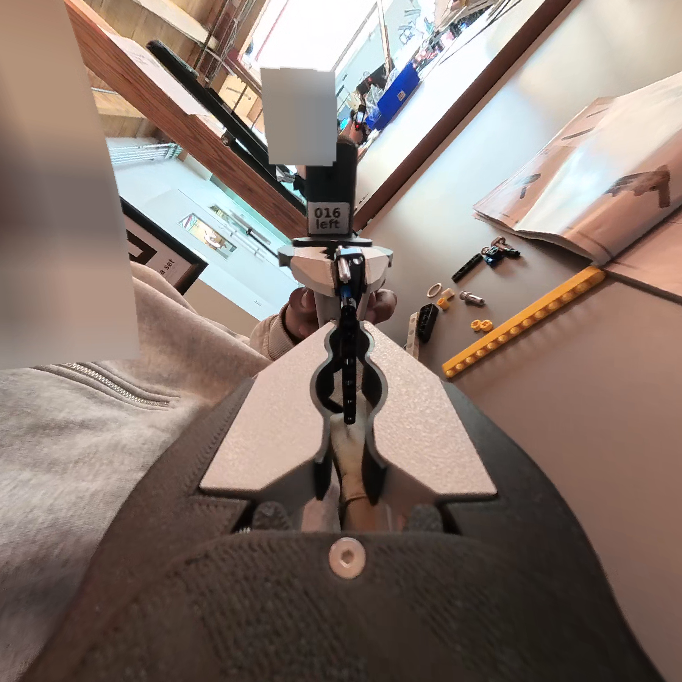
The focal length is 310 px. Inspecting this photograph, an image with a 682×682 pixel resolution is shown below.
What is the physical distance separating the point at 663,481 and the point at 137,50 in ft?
7.681

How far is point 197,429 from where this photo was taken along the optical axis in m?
0.078

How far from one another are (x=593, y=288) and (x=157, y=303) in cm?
34.3

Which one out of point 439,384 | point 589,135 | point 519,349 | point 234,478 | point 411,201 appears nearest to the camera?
point 234,478

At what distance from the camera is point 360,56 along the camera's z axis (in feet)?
15.133

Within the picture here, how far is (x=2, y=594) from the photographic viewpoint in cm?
12.4

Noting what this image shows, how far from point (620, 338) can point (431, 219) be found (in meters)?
0.325

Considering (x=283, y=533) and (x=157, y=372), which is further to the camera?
(x=157, y=372)

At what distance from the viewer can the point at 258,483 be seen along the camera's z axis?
65mm

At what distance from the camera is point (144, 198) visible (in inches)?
168.33

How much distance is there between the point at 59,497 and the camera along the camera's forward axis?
0.512ft

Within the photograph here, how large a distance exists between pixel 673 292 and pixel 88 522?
0.958 feet

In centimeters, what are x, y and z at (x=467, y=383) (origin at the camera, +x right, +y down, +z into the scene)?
(8.2, 2.8, 19.5)

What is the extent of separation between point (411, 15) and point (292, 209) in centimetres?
462.8

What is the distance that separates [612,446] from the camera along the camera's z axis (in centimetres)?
11.7

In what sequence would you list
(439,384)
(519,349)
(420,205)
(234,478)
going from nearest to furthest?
1. (234,478)
2. (439,384)
3. (519,349)
4. (420,205)

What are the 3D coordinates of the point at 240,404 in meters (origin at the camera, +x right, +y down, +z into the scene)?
(-0.028, 0.018, 0.086)

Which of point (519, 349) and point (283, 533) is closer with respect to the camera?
point (283, 533)

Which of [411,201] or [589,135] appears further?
[411,201]

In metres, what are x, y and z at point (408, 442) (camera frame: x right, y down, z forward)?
(0.016, 0.025, 0.074)

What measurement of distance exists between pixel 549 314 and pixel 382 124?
6.334 feet

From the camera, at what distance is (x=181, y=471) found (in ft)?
0.223

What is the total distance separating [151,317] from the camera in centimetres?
29.5
